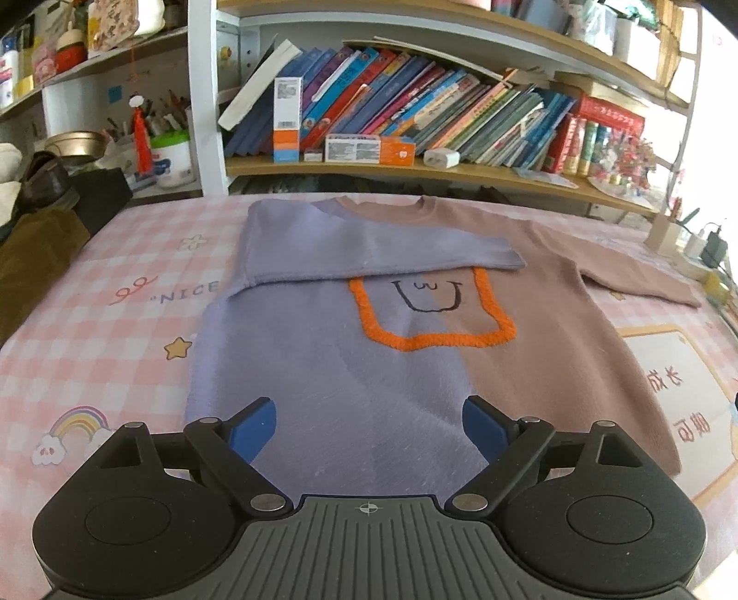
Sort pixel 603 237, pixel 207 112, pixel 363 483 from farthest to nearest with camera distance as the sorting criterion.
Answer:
pixel 603 237 > pixel 207 112 > pixel 363 483

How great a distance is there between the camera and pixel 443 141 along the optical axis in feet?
1.766

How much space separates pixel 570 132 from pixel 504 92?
0.156 metres

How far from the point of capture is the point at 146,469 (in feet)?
0.200

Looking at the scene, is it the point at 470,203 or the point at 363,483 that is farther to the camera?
the point at 470,203

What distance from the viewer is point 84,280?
12.25 inches

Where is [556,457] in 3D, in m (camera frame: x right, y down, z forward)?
(0.052, 0.039, 0.080)

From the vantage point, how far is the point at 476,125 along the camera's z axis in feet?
1.716

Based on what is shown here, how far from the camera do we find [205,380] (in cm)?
21.1

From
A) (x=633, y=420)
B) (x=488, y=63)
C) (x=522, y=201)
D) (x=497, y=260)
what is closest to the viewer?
(x=633, y=420)

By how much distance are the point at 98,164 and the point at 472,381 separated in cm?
71.5

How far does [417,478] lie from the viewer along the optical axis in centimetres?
17.3

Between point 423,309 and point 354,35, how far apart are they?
2.027 ft

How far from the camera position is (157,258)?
1.142 feet

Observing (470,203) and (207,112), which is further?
(470,203)

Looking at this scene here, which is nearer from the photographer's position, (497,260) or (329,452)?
(329,452)

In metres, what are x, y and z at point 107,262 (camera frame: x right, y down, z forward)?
(-0.333, -0.070, 0.341)

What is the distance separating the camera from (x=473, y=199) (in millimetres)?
733

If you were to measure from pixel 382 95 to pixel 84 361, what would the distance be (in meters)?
0.553

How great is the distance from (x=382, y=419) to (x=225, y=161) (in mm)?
515

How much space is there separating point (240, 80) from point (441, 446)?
75.8 cm

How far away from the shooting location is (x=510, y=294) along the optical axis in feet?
1.043

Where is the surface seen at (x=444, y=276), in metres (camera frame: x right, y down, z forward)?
(0.073, -0.041, 0.333)
